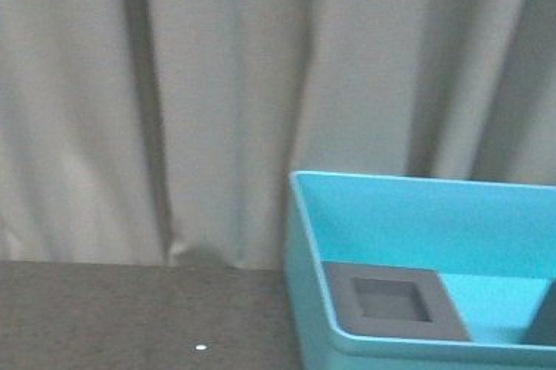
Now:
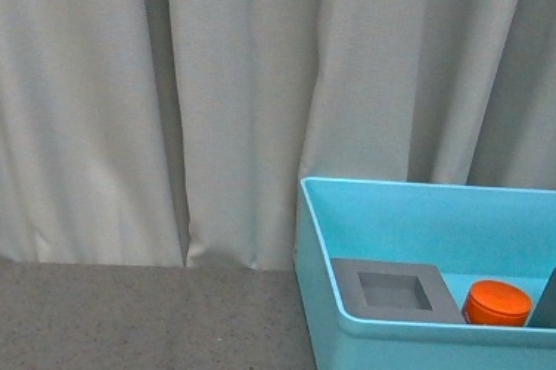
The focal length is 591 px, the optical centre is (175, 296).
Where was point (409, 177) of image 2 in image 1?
[407, 168]
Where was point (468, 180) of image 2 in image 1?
[472, 171]
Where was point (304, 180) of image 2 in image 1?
[294, 174]
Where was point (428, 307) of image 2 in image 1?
[426, 318]
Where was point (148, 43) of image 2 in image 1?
[124, 23]
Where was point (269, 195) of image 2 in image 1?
[256, 190]
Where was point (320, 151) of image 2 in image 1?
[312, 142]
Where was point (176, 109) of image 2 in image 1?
[155, 97]
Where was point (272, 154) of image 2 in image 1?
[260, 145]
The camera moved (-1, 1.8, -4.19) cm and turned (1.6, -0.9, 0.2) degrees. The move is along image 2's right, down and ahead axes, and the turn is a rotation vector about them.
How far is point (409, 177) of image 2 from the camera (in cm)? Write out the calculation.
Match in image 1: (407, 168)
Lens distortion: small
With the camera's turn undone = (407, 168) rotated by (-1.6, 0.9, -0.2) degrees = (416, 184)
Parallax in x = 416 − 409 = 7 px, too small to triangulate
Depth ≈ 61.3 cm
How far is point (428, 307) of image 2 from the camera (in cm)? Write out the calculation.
Match in image 1: (426, 318)
Lens distortion: small
With the camera's turn undone = (426, 318) rotated by (-1.6, 0.9, -0.2) degrees = (438, 334)
Parallax in y = 334 − 307 = 27 px
Pixels from centre = 334 − 296 = 38 px
Depth = (focal length × move down − pixels from centre × move ahead) ÷ parallax = (591 × 1.8 − 38 × (-4.19)) ÷ 27 = (1063.8 − (-159.22)) ÷ 27 = 1223.02 ÷ 27 = 45.3 cm
